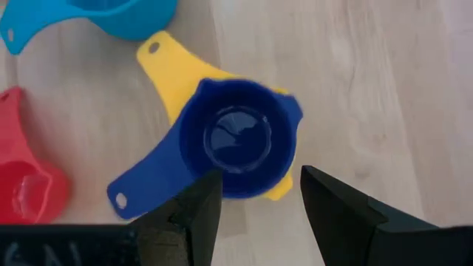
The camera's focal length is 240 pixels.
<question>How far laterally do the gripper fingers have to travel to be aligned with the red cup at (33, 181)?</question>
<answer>About 18.1 centimeters left.</answer>
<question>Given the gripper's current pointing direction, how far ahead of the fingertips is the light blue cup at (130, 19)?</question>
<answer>Something like 9.6 centimeters.</answer>
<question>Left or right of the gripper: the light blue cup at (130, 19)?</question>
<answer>Hmm, left.</answer>
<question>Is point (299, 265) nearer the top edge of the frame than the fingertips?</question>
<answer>No.</answer>
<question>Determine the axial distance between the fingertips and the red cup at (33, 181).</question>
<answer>About 7.7 centimeters along the axis.</answer>
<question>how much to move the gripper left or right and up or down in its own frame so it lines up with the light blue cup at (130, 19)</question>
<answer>You'd move 8.9 centimeters left and 7.3 centimeters up.</answer>
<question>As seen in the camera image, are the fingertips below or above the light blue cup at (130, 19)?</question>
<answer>In the camera image, the fingertips are below the light blue cup at (130, 19).</answer>
